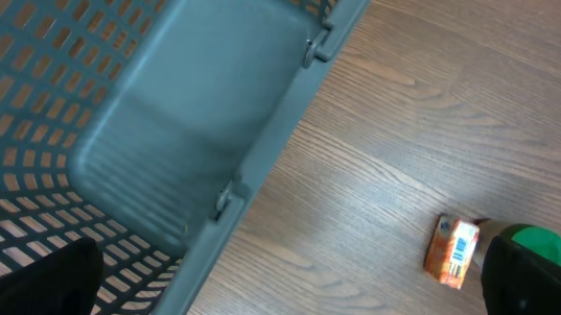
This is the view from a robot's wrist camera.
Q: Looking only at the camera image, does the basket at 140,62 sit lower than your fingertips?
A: no
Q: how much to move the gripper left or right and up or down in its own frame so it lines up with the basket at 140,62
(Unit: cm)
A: left by 20 cm, down by 4 cm
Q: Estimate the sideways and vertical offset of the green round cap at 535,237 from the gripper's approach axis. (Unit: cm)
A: right by 26 cm, down by 17 cm
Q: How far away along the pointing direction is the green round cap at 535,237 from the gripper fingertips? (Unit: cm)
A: around 20 cm
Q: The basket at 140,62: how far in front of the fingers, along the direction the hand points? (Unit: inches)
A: around 16 in
